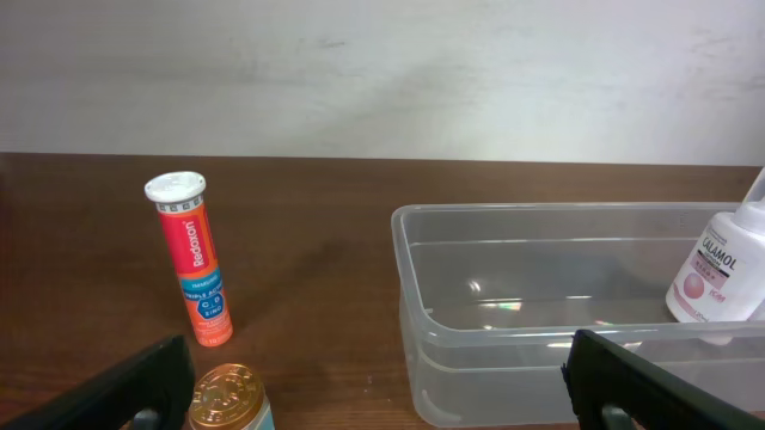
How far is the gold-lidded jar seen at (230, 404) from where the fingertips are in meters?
0.154 m
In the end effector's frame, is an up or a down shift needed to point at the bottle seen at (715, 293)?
down
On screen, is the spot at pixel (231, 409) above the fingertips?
no
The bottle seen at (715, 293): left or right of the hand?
right
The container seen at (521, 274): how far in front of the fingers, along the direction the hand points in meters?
0.213 m
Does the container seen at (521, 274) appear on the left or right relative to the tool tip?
right
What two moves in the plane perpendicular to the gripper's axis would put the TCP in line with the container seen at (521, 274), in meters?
right by 0.121 m; down by 0.124 m
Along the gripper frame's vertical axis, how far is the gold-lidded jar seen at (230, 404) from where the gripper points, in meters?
down by 0.110 m
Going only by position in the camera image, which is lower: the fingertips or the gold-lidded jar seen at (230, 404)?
the gold-lidded jar seen at (230, 404)
